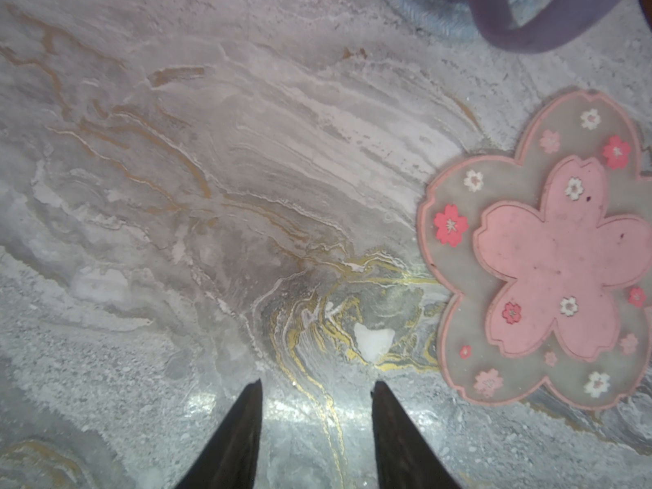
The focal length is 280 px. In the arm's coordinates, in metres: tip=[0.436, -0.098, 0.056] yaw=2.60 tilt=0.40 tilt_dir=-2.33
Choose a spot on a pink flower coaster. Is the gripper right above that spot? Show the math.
Pink flower coaster: at (562, 244)
Where the gripper would land: (306, 342)
Gap right in the picture ≈ 0.131 m
Gap up in the picture ≈ 0.045 m
Picture right, in the arm's axes = (cos(yaw), sin(yaw)) = (cos(2.60), sin(2.60)) = (-0.857, 0.516)
Picture up, in the arm's axes = (-sin(yaw), cos(yaw)) = (-0.516, -0.857)
Move = gap right · picture right + gap up · picture up = 0.131 · (-0.857, 0.516) + 0.045 · (-0.516, -0.857) = (-0.135, 0.029) m
Target = tip + move = (0.436, -0.098) + (-0.135, 0.029) = (0.301, -0.069) m
Length of the move = √((-0.135)² + 0.029²) = 0.138 m
Lined up (within 0.02 m)? 0.138 ≥ 0.02, so no
